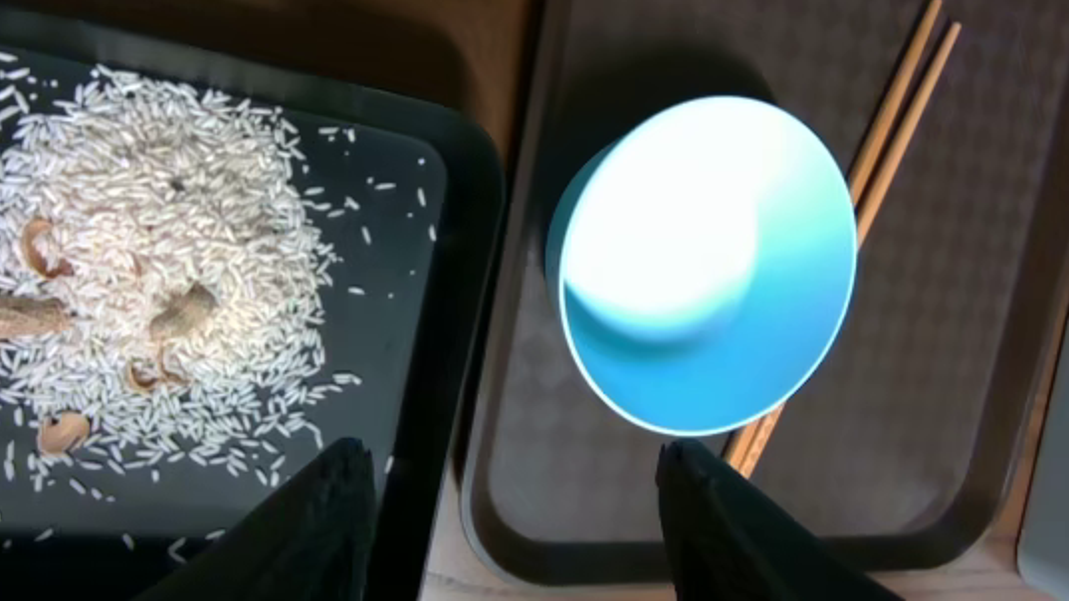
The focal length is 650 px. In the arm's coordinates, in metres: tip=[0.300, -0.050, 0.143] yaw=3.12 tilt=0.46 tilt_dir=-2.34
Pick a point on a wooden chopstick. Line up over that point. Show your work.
Wooden chopstick: at (868, 190)
Spot straight below the gripper: (380, 285)
Error right in the image ≈ 0.221 m
Error up in the image ≈ 0.034 m
Image right, in the arm's axes = (cos(yaw), sin(yaw)) = (cos(3.12), sin(3.12)) = (-1.000, 0.022)
Image up, in the arm's axes = (-sin(yaw), cos(yaw)) = (-0.022, -1.000)
Move = error right × image right + error up × image up = 0.221 × (-1.000, 0.022) + 0.034 × (-0.022, -1.000) = (-0.222, -0.029) m
Goal = tip + move = (0.300, -0.050) + (-0.222, -0.029) = (0.078, -0.079) m
Length of the move = √((-0.222)² + (-0.029)²) = 0.224 m
Lined up before the move (within 0.02 m)? 0.224 ≥ 0.02, so no
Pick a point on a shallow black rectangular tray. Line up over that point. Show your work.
Shallow black rectangular tray: at (403, 333)
Spot straight below the gripper: (380, 285)
Error right in the image ≈ 0.008 m
Error up in the image ≈ -0.019 m
Image right, in the arm's axes = (cos(yaw), sin(yaw)) = (cos(3.12), sin(3.12)) = (-1.000, 0.022)
Image up, in the arm's axes = (-sin(yaw), cos(yaw)) = (-0.022, -1.000)
Move = error right × image right + error up × image up = 0.008 × (-1.000, 0.022) + (-0.019) × (-0.022, -1.000) = (-0.008, 0.019) m
Goal = tip + move = (0.300, -0.050) + (-0.008, 0.019) = (0.292, -0.031) m
Length of the move = √((-0.008)² + 0.019²) = 0.021 m
Lined up before the move (within 0.02 m)? 0.021 ≥ 0.02, so no
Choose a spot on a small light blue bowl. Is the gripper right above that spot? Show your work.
Small light blue bowl: at (699, 261)
Spot straight below the gripper: (380, 285)
Error right in the image ≈ 0.130 m
Error up in the image ≈ 0.005 m
Image right, in the arm's axes = (cos(yaw), sin(yaw)) = (cos(3.12), sin(3.12)) = (-1.000, 0.022)
Image up, in the arm's axes = (-sin(yaw), cos(yaw)) = (-0.022, -1.000)
Move = error right × image right + error up × image up = 0.130 × (-1.000, 0.022) + 0.005 × (-0.022, -1.000) = (-0.130, -0.002) m
Goal = tip + move = (0.300, -0.050) + (-0.130, -0.002) = (0.170, -0.052) m
Length of the move = √((-0.130)² + (-0.002)²) = 0.130 m
Lined up (within 0.02 m)? 0.130 ≥ 0.02, so no
